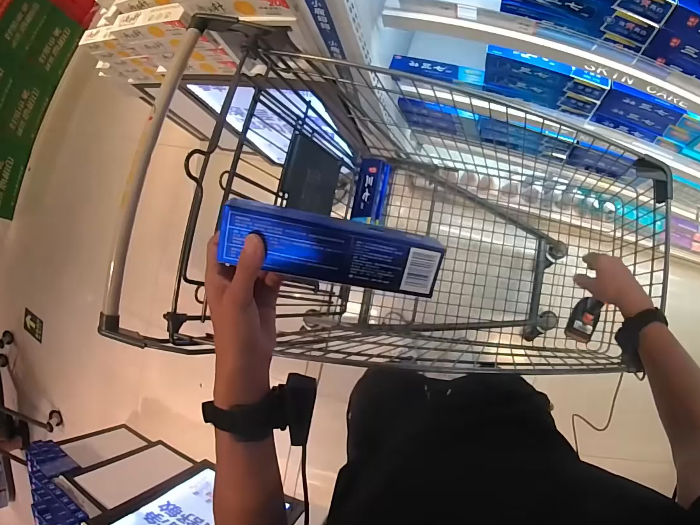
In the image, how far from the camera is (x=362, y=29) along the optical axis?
0.556 m

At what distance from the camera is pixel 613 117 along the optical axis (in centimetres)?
60.4

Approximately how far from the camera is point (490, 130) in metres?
0.874

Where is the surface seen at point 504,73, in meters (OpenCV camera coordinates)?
(0.269, -0.346, 0.612)

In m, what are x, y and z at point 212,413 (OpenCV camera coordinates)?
(-0.133, 0.138, 0.332)

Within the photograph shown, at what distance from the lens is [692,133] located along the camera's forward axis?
0.513 meters

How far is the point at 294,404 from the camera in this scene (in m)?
0.358

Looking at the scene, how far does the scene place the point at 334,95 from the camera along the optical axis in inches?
28.43

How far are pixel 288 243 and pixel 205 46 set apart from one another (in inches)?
21.21

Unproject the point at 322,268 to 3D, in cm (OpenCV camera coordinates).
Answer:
(-2.4, 0.5, 34.0)

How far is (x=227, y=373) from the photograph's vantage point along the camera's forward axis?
0.324 metres

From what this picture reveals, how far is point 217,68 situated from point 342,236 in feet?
2.019

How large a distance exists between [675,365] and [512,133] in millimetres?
696

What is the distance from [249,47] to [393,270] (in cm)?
44.2

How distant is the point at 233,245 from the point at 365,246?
0.115 meters

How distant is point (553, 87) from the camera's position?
23.21 inches

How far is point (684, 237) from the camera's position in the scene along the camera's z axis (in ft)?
3.194
